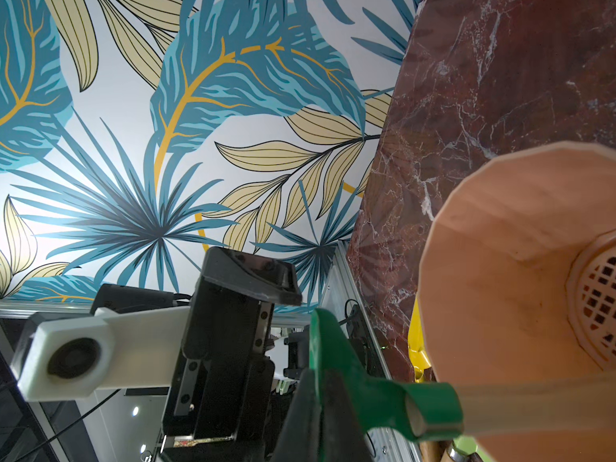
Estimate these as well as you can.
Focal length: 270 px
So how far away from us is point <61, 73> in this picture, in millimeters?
493 millimeters

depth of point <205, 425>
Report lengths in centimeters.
18.4 centimeters

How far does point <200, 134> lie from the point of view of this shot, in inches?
22.5 inches

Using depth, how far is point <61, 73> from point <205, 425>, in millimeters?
613 millimeters

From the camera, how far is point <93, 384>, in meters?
0.151 meters

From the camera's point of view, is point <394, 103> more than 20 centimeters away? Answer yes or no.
yes

